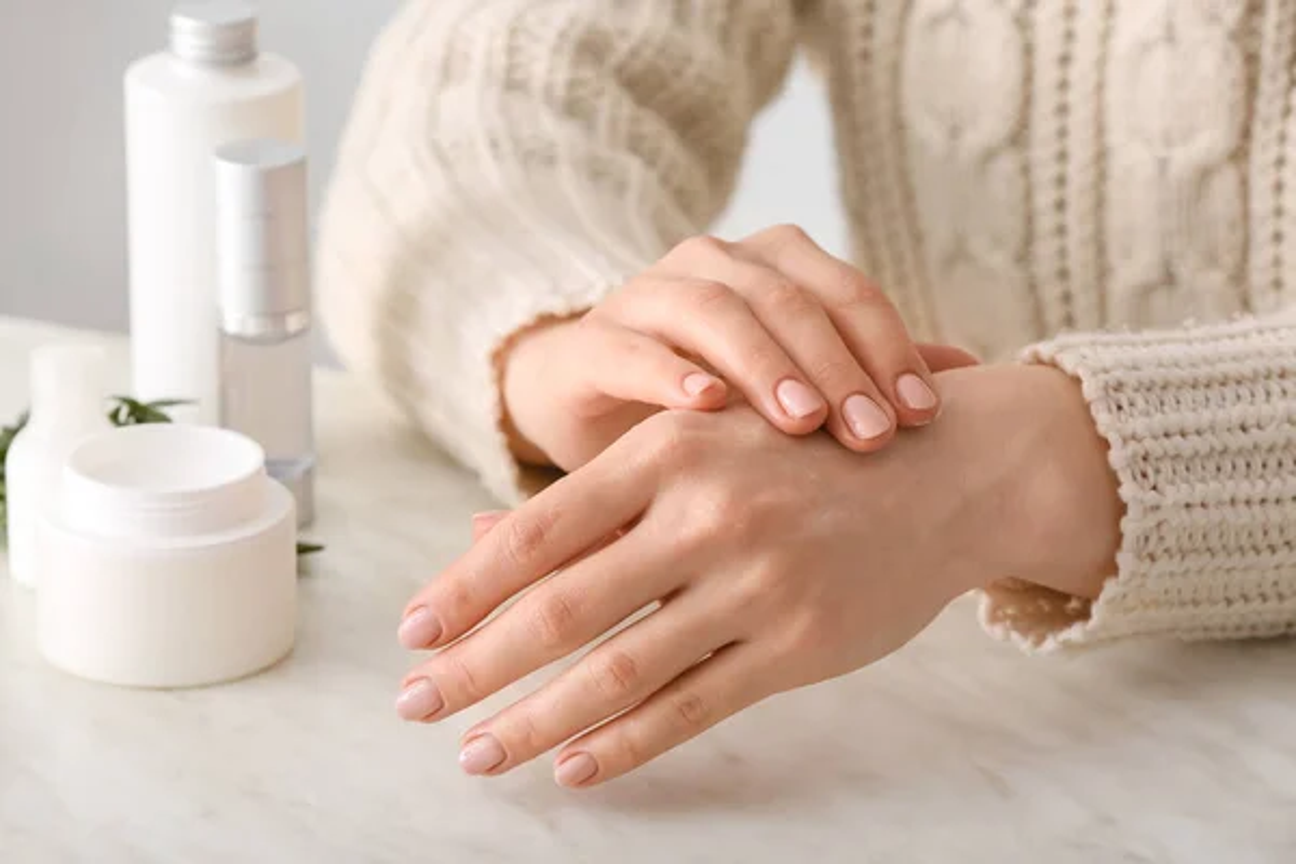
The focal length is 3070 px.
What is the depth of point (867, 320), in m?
0.819
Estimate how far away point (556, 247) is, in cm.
93.3
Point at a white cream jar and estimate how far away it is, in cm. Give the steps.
Position in the image: (167, 560)
Edges: (104, 681), (234, 433)
Size in pixels = √((234 − 104)² + (681 − 433)²) = 280 px
Real size ≈ 7.4 cm
Distance from the camera = focal length × real size / size in pixels = 3070 × 7.4 / 280 = 81.1 cm
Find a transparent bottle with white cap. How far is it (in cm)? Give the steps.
Position in the image: (266, 307)
Edges: (253, 143), (301, 523)
Size in pixels = √((301 − 253)² + (523 − 143)²) = 383 px
Real size ≈ 11.1 cm
Distance from the camera = focal length × real size / size in pixels = 3070 × 11.1 / 383 = 89.0 cm
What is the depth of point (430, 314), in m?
0.952
